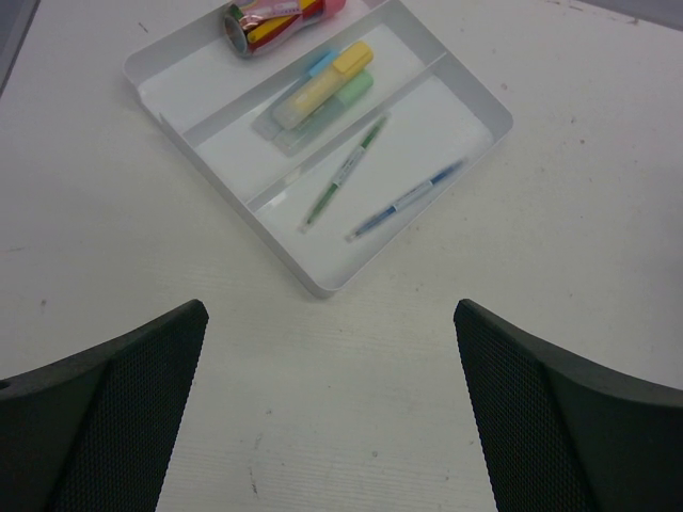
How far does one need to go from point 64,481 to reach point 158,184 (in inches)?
12.54

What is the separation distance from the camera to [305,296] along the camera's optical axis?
357 mm

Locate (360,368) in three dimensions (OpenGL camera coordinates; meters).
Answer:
(0.010, -0.092, -0.350)

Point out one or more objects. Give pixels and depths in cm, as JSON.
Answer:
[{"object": "pink-capped tube", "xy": [268, 24], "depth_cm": 37.2}, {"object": "white three-compartment tray", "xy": [321, 286], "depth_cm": 33.7}, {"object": "thin green pen", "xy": [347, 172], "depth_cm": 39.2}, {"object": "yellow highlighter", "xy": [326, 84], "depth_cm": 37.8}, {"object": "thin blue pen", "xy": [411, 196], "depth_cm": 39.7}]

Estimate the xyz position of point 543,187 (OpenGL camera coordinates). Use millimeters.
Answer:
(206, 76, -437)

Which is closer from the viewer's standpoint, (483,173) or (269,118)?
(269,118)

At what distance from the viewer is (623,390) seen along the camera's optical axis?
0.232 feet

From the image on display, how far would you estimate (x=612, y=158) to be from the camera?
1.530ft

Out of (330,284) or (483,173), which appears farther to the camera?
(483,173)

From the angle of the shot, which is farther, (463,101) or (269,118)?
(463,101)

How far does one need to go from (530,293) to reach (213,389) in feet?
0.985

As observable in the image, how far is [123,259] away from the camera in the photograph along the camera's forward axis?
33.4 cm

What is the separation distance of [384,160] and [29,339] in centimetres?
32.9

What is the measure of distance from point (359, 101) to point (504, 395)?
36.4cm

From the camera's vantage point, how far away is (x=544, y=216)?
16.84 inches

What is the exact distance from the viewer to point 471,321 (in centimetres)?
13.4

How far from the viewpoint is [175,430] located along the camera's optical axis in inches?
4.93

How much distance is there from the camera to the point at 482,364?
0.400ft
